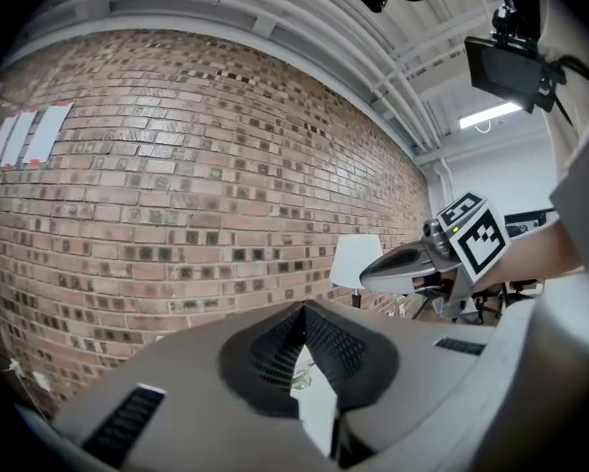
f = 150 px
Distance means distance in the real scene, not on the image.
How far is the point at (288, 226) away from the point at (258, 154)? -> ~0.339 m
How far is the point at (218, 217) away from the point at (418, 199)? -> ~2.453 m
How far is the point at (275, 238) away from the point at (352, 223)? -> ~0.517 m
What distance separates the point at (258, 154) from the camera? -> ~0.583 m
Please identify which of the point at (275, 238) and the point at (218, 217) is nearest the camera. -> the point at (218, 217)
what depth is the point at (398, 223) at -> ~1.261 m
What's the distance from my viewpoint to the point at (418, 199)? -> ~1.756 m
